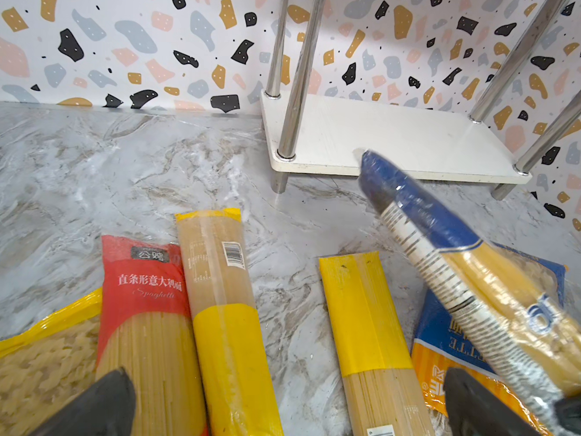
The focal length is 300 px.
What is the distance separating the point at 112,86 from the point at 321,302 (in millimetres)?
500

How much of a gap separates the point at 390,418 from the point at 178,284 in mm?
245

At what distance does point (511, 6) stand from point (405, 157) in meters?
0.437

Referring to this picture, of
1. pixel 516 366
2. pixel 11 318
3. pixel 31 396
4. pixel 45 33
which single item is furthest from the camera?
pixel 45 33

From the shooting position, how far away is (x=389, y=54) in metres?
0.630

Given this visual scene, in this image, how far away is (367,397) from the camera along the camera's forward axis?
28.7 cm

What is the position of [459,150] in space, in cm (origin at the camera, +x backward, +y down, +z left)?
(-55.4, -11.9, -31.9)

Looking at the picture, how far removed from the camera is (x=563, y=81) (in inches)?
24.92

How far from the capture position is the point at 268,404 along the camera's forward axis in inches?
9.78

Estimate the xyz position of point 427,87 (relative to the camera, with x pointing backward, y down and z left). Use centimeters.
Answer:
(-71.3, -29.3, -33.3)

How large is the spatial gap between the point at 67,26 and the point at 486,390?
0.628 m

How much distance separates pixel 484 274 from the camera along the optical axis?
0.212 metres

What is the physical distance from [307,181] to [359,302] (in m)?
0.228

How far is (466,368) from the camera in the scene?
1.102ft

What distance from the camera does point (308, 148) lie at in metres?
0.458

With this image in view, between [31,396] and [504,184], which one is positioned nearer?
[31,396]

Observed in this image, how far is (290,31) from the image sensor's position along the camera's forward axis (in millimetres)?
549

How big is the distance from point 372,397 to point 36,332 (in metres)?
0.316

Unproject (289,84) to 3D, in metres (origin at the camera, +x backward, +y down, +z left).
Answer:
(-0.620, -0.257, 0.001)

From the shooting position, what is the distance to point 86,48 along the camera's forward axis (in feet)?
1.590

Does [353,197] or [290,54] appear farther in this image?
[290,54]

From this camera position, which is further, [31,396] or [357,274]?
[357,274]

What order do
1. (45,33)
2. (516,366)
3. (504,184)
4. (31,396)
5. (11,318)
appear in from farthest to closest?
(504,184), (45,33), (11,318), (31,396), (516,366)
